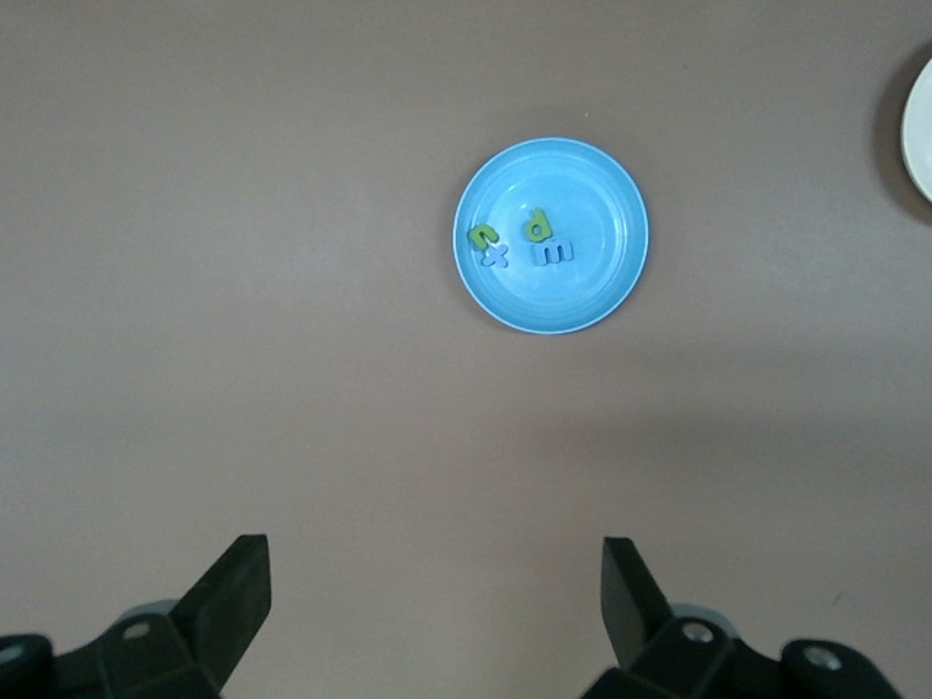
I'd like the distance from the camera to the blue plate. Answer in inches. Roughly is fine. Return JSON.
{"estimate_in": 23}

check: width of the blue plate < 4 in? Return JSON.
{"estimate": false}

